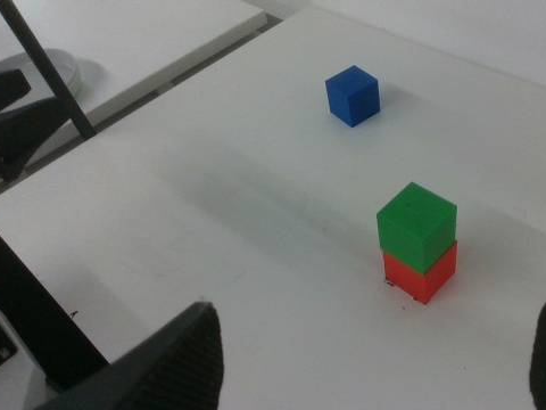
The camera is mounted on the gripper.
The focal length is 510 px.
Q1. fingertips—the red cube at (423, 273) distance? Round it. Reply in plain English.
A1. 34 cm from the fingertips.

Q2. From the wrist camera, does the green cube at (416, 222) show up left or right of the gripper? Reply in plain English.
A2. For the green cube at (416, 222), it's right.

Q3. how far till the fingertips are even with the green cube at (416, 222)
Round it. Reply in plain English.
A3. I'd say 30 cm.

